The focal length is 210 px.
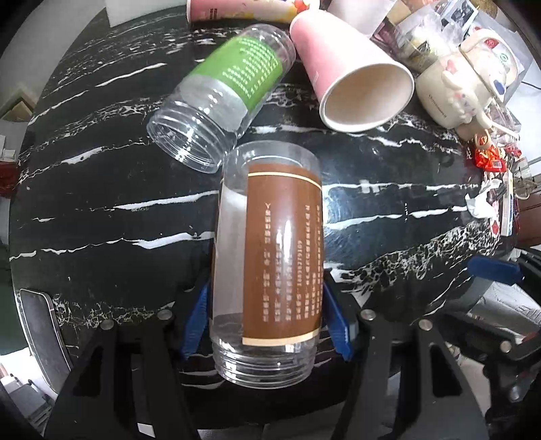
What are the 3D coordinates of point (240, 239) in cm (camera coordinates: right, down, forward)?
(-1.2, 1.0, 9.0)

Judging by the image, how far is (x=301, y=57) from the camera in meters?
0.158

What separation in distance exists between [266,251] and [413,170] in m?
0.208

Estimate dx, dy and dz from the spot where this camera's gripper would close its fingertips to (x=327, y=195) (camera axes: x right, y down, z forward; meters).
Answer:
(0.049, -0.052, 0.034)

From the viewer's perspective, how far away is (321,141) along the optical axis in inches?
6.75

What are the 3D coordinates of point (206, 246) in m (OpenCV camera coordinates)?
(-0.043, 0.021, 0.142)

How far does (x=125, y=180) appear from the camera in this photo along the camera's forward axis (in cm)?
13.8

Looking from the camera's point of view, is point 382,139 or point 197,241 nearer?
point 197,241

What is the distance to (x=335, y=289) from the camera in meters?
0.095

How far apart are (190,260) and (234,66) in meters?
0.133

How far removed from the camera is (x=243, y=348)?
7.7 cm

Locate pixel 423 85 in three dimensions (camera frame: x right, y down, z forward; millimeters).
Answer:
(229, -193, 193)

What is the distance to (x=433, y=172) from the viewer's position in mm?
198

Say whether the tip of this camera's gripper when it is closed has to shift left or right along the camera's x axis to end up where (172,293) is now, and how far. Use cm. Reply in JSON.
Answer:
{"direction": "left", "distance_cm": 6.8}

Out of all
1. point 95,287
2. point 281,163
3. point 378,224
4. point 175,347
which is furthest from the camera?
point 378,224

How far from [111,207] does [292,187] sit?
142mm

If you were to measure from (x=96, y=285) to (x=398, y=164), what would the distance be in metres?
0.308

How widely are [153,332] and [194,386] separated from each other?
0.115 meters

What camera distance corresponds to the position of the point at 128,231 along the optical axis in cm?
13.3

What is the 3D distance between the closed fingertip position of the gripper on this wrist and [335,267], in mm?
60

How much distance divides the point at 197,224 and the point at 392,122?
0.775 ft

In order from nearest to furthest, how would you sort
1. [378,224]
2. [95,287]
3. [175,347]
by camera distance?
1. [175,347]
2. [95,287]
3. [378,224]

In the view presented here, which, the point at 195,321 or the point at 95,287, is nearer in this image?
the point at 195,321

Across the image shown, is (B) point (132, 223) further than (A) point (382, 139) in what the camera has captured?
No

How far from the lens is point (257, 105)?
0.125m

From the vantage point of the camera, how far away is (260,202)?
0.091 metres

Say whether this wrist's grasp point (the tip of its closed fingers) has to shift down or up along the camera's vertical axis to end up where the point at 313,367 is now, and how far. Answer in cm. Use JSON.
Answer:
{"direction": "down", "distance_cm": 9.3}
